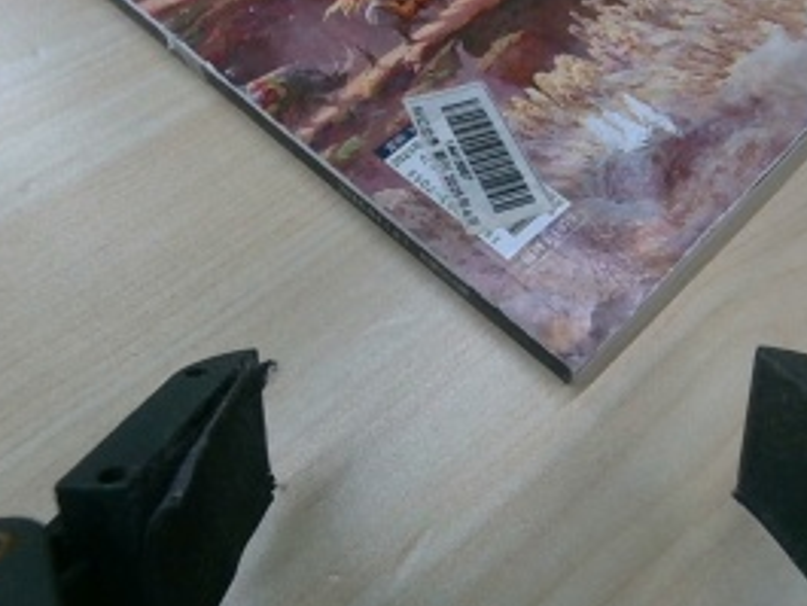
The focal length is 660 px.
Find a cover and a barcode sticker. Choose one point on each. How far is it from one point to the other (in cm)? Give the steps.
Cover: pixel (558, 120), depth: about 14.7 cm
Barcode sticker: pixel (491, 184), depth: about 13.8 cm
Gap in the image plane: about 2.2 cm
Depth gap = 14.7 - 13.8 = 0.9 cm
Total distance = sqrt(gap in the image plane^2 + depth gap^2) = sqrt(2.2^2 + 0.9^2) = 2.4 cm
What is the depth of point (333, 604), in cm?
10.7
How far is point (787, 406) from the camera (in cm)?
8.3
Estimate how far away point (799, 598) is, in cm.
10.9
